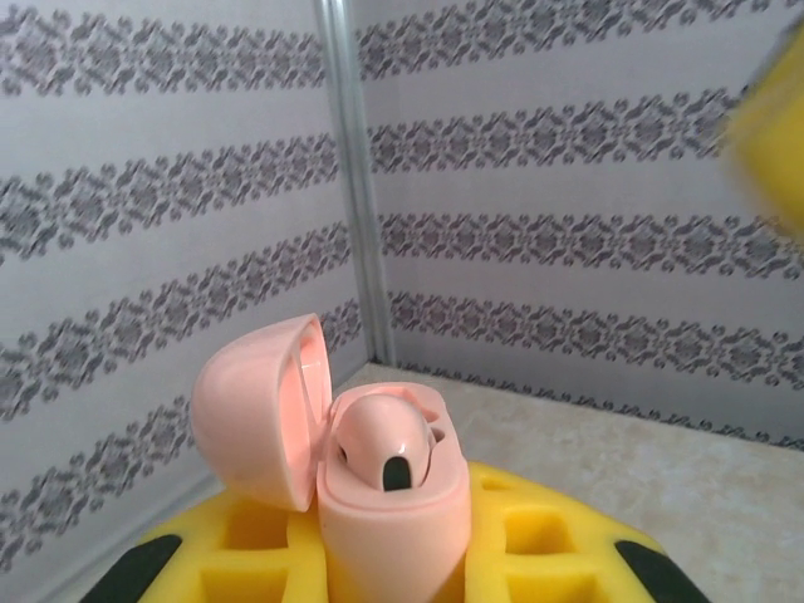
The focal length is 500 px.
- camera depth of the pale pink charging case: 6 centimetres
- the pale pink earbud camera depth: 6 centimetres
